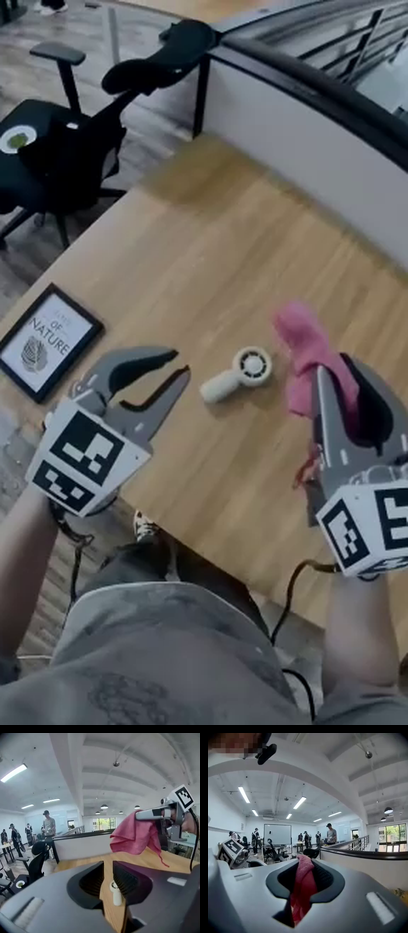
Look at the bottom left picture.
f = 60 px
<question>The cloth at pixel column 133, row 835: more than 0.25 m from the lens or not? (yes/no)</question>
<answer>No</answer>
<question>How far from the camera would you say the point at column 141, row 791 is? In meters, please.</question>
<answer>Roughly 4.364 m.</answer>
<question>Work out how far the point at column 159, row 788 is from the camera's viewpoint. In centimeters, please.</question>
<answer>The depth is 295.8 cm.</answer>
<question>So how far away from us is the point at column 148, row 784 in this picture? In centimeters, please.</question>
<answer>Around 307.0 cm.</answer>
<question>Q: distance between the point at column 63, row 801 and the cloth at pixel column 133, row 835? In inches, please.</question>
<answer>Around 237.5 in.</answer>
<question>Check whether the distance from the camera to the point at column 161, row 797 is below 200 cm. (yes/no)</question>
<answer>No</answer>
